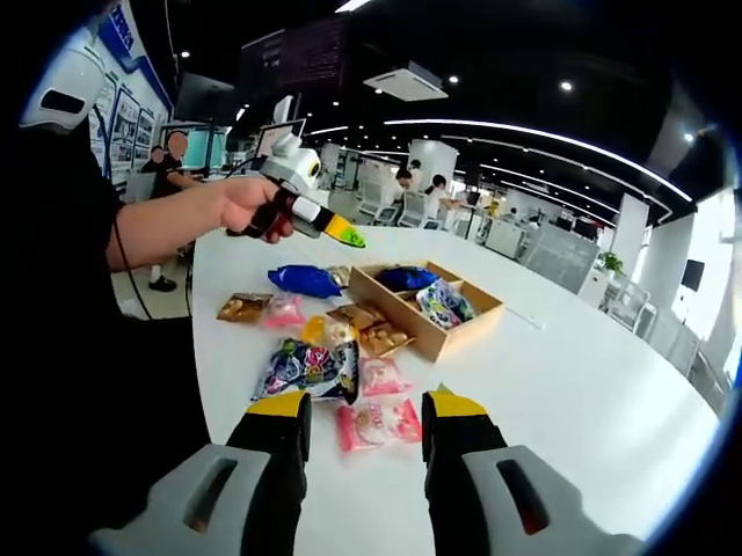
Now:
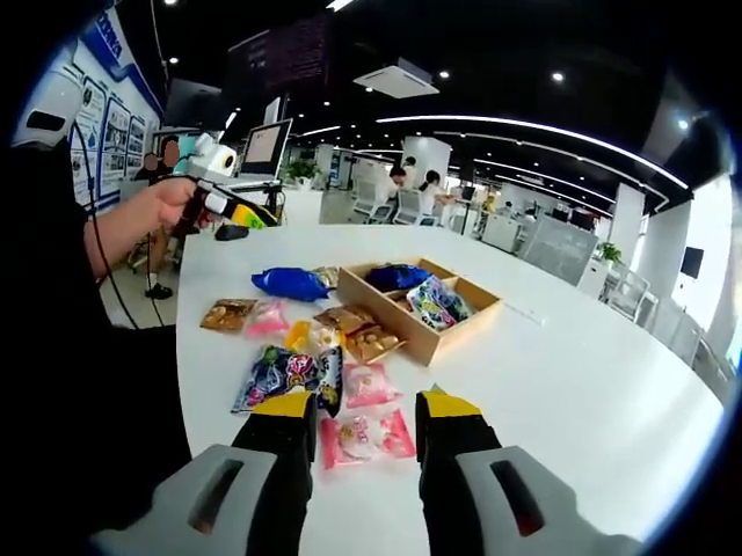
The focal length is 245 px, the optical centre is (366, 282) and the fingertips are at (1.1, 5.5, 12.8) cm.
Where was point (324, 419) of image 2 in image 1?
[340, 407]
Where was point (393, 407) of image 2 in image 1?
[404, 397]
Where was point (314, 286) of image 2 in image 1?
[328, 284]
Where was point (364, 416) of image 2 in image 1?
[378, 404]
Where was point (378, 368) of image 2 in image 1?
[389, 361]
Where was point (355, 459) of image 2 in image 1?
[370, 443]
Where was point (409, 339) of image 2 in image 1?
[418, 337]
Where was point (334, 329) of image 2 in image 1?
[348, 324]
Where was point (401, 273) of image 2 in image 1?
[411, 275]
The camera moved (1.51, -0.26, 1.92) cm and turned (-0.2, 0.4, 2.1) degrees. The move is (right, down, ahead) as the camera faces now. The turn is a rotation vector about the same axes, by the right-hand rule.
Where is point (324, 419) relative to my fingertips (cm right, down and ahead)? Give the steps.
In image 1: (340, 407)
Lens distortion: too large to triangulate
Estimated depth ≈ 17.5 cm
Right of the camera ≈ -3.5 cm
Down from the camera ≈ 11.2 cm
From the fingertips = (right, down, depth) - fingertips = (-3.5, 11.2, 17.5) - (1.1, 5.5, 12.8) = (-4.6, 5.7, 4.7) cm
Is that point where the fingertips would close? no
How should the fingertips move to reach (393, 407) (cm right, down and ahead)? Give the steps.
In image 1: (404, 397)
Lens distortion: too large to triangulate
Estimated depth ≈ 19.1 cm
Right of the camera ≈ 2.3 cm
Down from the camera ≈ 10.8 cm
From the fingertips = (right, down, depth) - fingertips = (2.3, 10.8, 19.1) - (1.1, 5.5, 12.8) = (1.2, 5.3, 6.3) cm
Is that point where the fingertips would close? no
